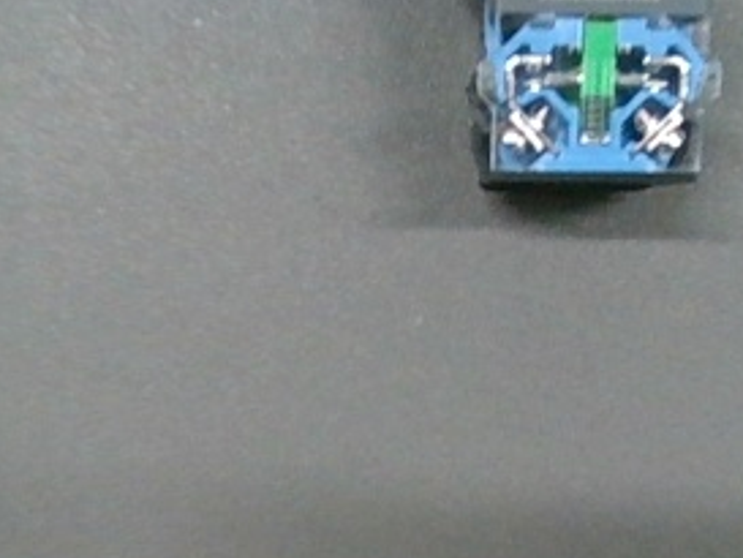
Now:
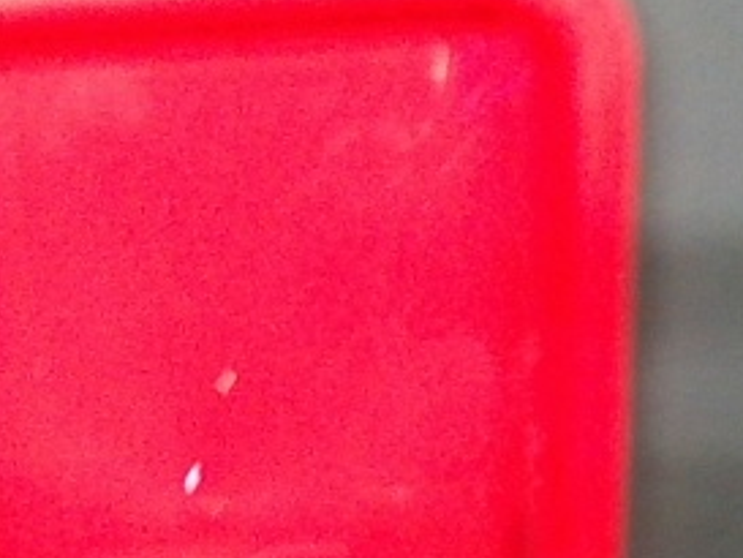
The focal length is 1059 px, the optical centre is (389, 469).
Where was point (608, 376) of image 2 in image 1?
out of view
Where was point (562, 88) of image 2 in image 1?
out of view
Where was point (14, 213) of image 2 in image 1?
out of view
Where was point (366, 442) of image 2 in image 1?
out of view
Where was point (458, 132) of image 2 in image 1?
out of view
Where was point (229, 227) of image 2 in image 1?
out of view
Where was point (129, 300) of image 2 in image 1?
out of view
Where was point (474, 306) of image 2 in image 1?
out of view
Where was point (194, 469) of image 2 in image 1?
out of view
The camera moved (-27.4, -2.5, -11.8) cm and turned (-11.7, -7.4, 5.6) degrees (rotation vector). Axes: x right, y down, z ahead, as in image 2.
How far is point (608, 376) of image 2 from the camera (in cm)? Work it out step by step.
Match in image 1: out of view, so can't triangulate
Depth ≈ 31.0 cm
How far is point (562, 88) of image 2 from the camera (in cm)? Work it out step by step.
Match in image 1: out of view, so can't triangulate
Depth ≈ 28.2 cm
